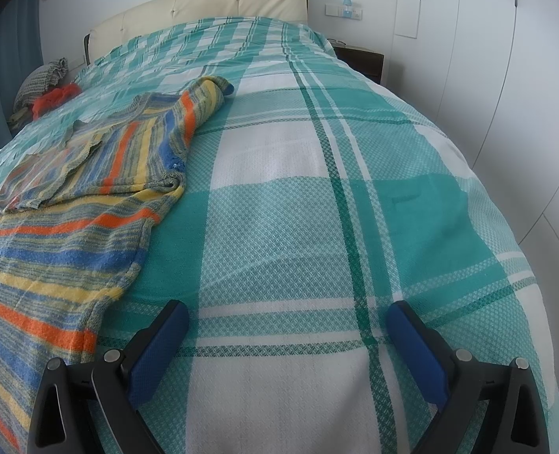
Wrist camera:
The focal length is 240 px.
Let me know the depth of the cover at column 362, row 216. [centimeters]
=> 12.6
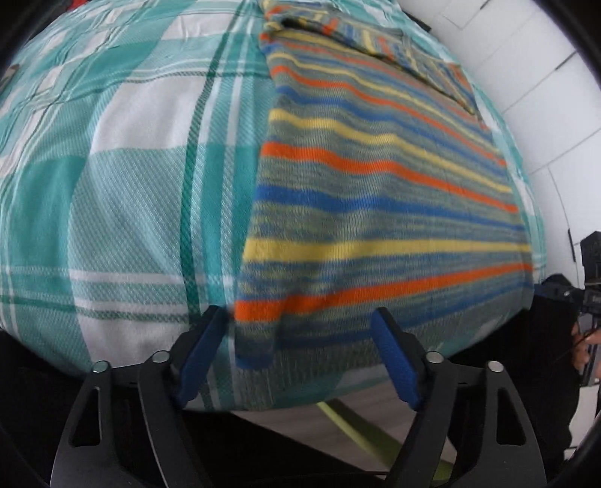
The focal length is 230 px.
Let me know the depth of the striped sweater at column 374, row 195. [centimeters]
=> 13.0
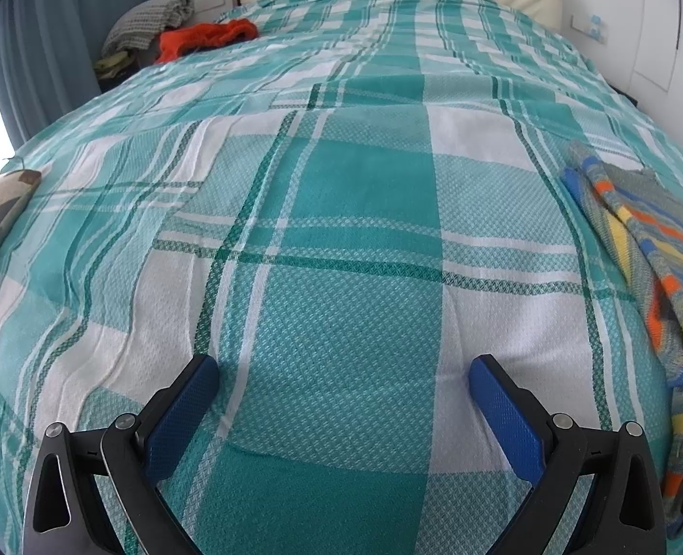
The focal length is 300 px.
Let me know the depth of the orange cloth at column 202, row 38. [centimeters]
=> 65.0
